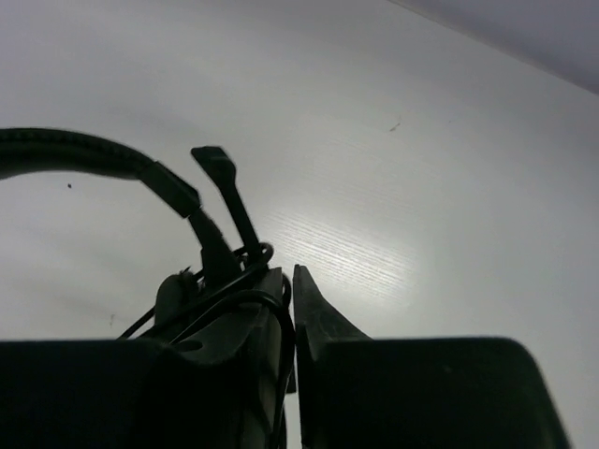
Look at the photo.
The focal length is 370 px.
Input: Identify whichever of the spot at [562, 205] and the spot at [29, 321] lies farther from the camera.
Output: the spot at [562, 205]
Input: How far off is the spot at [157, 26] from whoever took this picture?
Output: 437 mm
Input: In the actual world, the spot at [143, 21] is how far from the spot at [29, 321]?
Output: 351 mm
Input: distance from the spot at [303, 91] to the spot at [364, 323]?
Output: 283 mm
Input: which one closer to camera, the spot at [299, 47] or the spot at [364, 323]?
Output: the spot at [364, 323]
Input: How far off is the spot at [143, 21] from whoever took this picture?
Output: 435 mm
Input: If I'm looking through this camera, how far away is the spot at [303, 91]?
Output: 453 mm
